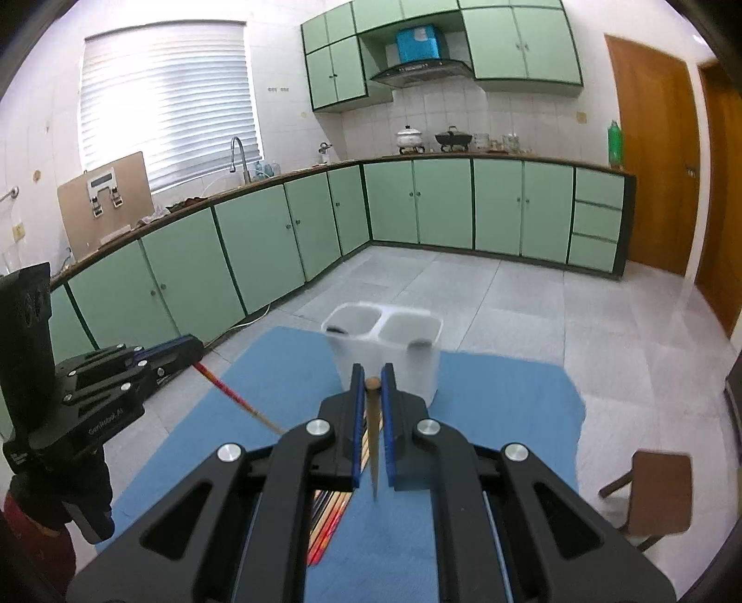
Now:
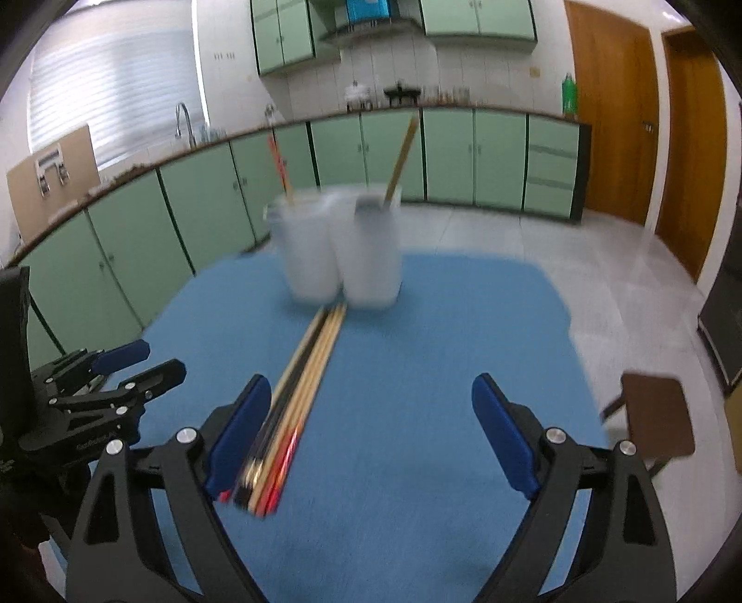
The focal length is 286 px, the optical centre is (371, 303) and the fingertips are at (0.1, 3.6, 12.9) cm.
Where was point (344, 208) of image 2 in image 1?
[395, 334]
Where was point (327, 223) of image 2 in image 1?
[379, 348]
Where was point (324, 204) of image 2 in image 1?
[377, 323]
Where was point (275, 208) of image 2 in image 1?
[329, 325]
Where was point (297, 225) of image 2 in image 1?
[348, 346]
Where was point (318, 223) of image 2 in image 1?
[368, 347]
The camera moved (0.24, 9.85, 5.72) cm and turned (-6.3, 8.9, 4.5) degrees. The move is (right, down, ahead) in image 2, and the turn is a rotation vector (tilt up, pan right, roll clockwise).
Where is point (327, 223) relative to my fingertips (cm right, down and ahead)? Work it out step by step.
Same point in image 1: (379, 348)
Lens distortion: small
With the camera's turn undone = (379, 348) rotated by (6.3, -8.9, -4.5) degrees = (337, 317)
Parallax in y = 317 - 223 = 94 px
Pixels from centre = 317 - 303 = 14 px
Depth = (focal length · move down - pixels from centre · move ahead) / parallax = (286 · 9.85 - 14 · 5.72) / 94 = (2817.1 - 80.08) / 94 = 2737.02 / 94 = 29.1 cm
Right of the camera ≈ -4.7 cm
Down from the camera ≈ -8.5 cm
From the fingertips = (right, down, depth) - fingertips = (-4.7, -8.5, 29.1) - (0.1, 3.6, 12.9) = (-4.8, -12.1, 16.2) cm
If I closed now, would that point be between the fingertips? no
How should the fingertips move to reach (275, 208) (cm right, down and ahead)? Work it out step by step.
Same point in image 1: (329, 325)
Lens distortion: too large to triangulate
Depth by eye ≈ 29.2 cm
Right of the camera ≈ -10.7 cm
Down from the camera ≈ -10.5 cm
From the fingertips = (right, down, depth) - fingertips = (-10.7, -10.5, 29.2) - (0.1, 3.6, 12.9) = (-10.8, -14.1, 16.3) cm
If I closed now, would that point be between the fingertips? no
